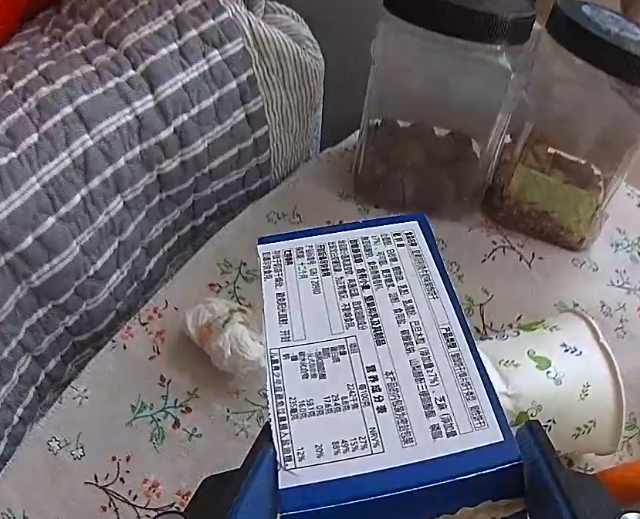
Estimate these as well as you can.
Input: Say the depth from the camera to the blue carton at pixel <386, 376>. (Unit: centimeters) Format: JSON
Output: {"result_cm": 11.3}
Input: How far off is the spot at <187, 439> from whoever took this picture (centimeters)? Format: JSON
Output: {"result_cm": 22.4}
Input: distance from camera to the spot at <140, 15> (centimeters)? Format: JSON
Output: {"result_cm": 24.3}
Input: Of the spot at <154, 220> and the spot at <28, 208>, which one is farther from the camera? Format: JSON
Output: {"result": "spot at <154, 220>"}
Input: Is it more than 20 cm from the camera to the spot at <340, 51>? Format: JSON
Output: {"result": true}
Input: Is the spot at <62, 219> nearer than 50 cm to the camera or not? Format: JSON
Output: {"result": true}
